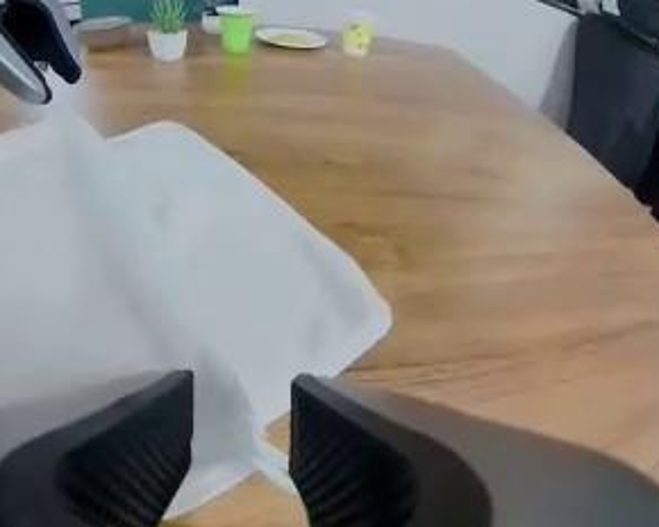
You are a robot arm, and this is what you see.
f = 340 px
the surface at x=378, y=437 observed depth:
0.079 metres.
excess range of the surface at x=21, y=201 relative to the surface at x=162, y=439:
0.114 metres.
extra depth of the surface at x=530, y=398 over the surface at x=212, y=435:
0.054 metres.
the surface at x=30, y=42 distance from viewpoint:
0.193 metres.
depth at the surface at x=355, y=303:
0.227 metres.
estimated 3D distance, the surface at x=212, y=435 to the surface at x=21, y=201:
0.233 metres.
